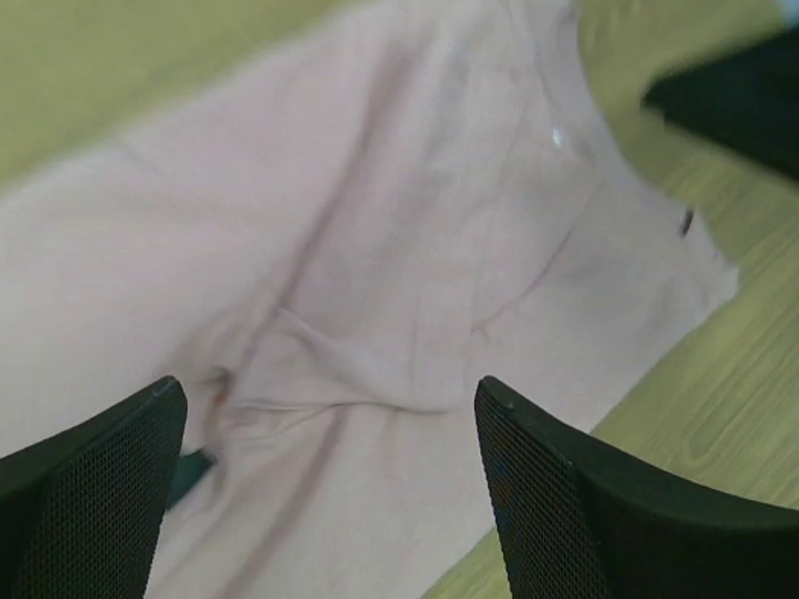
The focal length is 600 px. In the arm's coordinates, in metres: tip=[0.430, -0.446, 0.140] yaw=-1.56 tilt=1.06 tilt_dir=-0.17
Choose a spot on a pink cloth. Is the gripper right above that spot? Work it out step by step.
Pink cloth: pixel (397, 215)
Spot straight below the gripper: (258, 399)
Offset right in the picture ~ 0.063 m
Offset up in the picture ~ 0.085 m
Picture right, in the arm's axes = (cos(yaw), sin(yaw)) = (cos(-1.56), sin(-1.56)) = (0.011, -1.000)
Picture up, in the arm's axes = (-sin(yaw), cos(yaw)) = (1.000, 0.011)
Move = offset right * picture right + offset up * picture up = 0.063 * (0.011, -1.000) + 0.085 * (1.000, 0.011) = (0.086, -0.062) m
Goal = tip + move = (0.430, -0.446) + (0.086, -0.062) = (0.516, -0.508) m
Length of the move = sqrt(0.086**2 + (-0.062)**2) = 0.106 m
Lined up (within 0.02 m)? 0.106 >= 0.02, so no
